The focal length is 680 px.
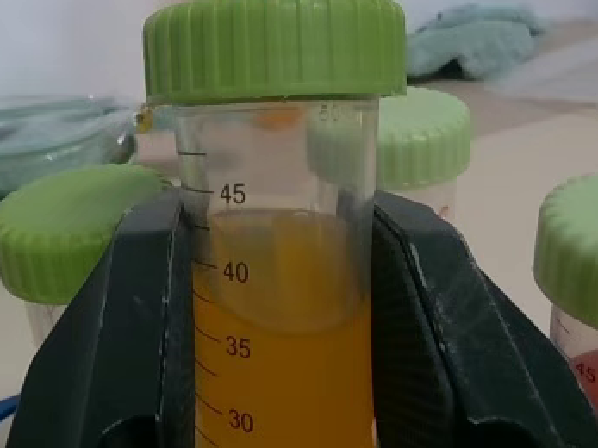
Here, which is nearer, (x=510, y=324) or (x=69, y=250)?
(x=510, y=324)

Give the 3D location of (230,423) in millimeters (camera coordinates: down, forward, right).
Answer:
(26, 93, -9)

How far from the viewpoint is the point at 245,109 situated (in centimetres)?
8.0

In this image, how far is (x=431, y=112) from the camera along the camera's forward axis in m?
0.14

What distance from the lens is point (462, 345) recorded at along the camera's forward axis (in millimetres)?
68

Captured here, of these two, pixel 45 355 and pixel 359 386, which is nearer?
pixel 45 355

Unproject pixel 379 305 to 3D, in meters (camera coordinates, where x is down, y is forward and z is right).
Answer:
(0.010, 0.088, 0.010)

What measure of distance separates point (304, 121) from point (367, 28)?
0.043ft

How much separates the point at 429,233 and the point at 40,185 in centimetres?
8.0

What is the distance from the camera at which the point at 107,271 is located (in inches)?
2.96

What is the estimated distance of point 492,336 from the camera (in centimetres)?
6.9

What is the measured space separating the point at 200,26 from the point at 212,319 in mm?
38

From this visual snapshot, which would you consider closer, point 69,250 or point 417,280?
point 417,280

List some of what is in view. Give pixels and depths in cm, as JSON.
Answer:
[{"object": "ribbed green screw cap", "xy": [276, 49], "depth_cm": 7.5}]

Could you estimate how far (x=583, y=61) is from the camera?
590mm

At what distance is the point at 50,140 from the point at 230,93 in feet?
1.01

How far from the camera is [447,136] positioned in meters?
0.14

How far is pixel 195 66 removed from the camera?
0.08m
